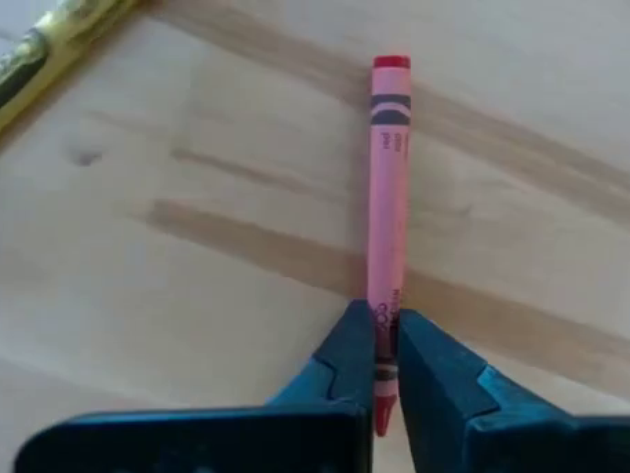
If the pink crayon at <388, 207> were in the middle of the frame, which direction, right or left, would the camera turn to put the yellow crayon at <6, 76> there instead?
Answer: left
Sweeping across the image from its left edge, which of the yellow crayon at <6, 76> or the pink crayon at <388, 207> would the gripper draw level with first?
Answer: the yellow crayon
